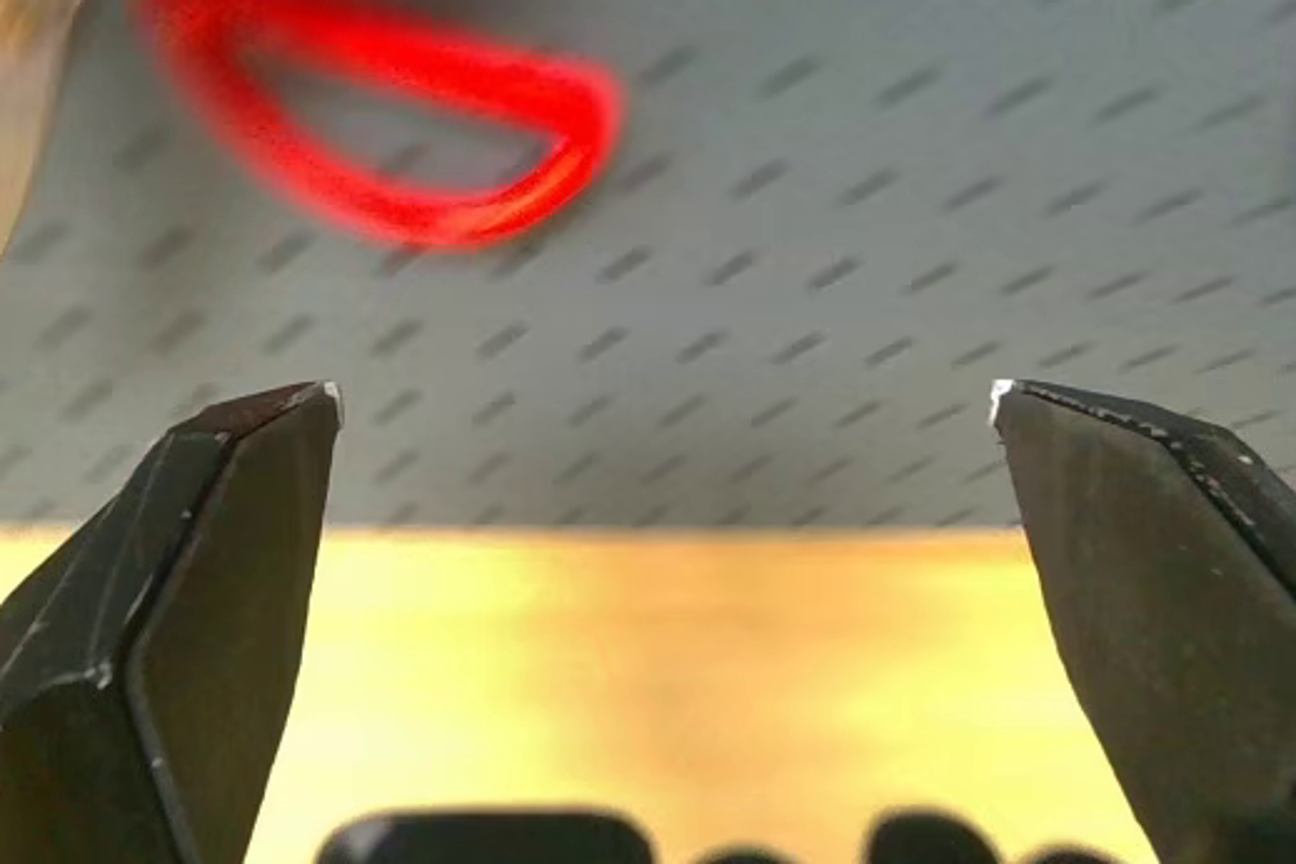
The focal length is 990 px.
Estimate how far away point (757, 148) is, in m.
0.200
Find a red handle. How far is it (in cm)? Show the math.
Pixel: (218, 1)
Edge pixels: (151, 36), (585, 185)
Span in pixels = sqrt((585 - 151)**2 + (185 - 36)**2) = 459 px
Actual span ~ 8.1 cm
Depth = focal length * actual span / span in pixels = 990 * 8.1 / 459 = 17.5 cm
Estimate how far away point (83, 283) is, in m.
0.206
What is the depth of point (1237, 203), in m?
0.223
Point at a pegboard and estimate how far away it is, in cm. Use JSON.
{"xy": [967, 61], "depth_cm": 19.1}
